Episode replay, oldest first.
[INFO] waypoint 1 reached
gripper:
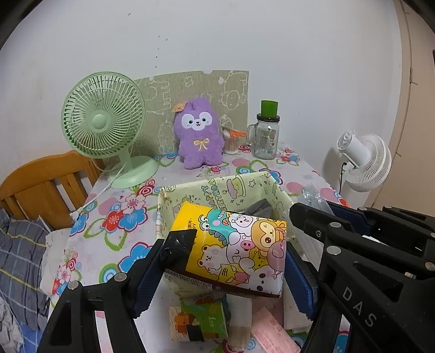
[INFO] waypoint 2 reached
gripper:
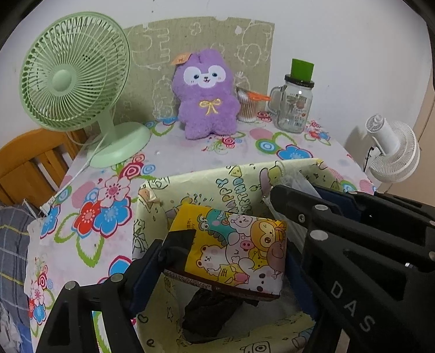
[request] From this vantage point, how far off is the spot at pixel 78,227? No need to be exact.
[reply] approx. 9 in
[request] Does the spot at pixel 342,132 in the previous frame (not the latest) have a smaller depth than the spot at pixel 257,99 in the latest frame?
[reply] nope
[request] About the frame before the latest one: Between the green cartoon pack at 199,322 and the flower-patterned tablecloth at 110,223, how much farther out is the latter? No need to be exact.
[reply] approx. 7 in
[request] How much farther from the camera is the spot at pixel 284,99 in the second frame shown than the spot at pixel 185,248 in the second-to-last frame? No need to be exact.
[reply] 11 in
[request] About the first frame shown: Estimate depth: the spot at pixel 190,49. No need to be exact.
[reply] approx. 18 in
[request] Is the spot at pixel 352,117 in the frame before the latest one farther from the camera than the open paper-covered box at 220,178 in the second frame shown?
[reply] yep
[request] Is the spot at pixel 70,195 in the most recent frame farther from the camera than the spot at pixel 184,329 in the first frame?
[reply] yep
